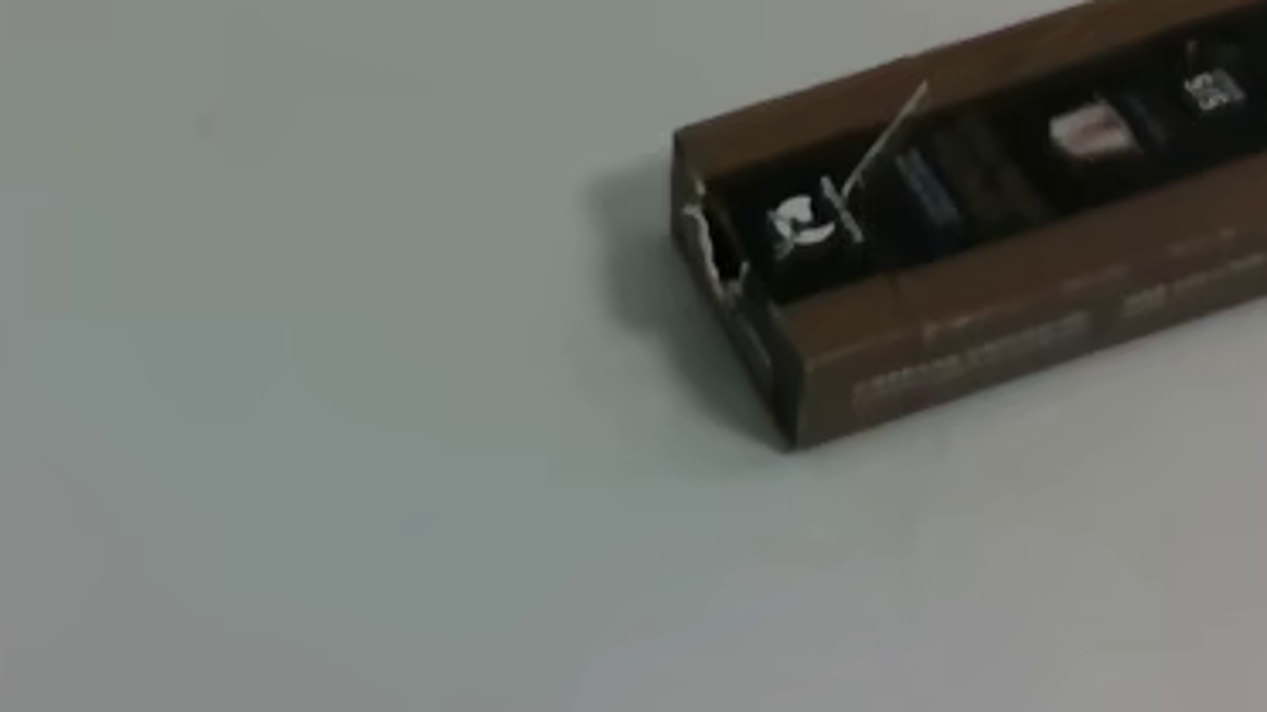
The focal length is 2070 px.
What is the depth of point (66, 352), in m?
0.445
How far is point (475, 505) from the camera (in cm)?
41.7
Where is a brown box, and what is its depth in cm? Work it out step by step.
Pixel: (921, 229)
Edge pixels: (1014, 29), (1117, 339)
Span in pixels = √((1117 − 1014)² + (339 − 29)²) = 327 px
Physical span ≈ 7.0 cm
Distance = focal length × physical span ÷ span in pixels = 2070 × 7.0 ÷ 327 = 44.3 cm
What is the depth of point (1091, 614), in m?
0.398
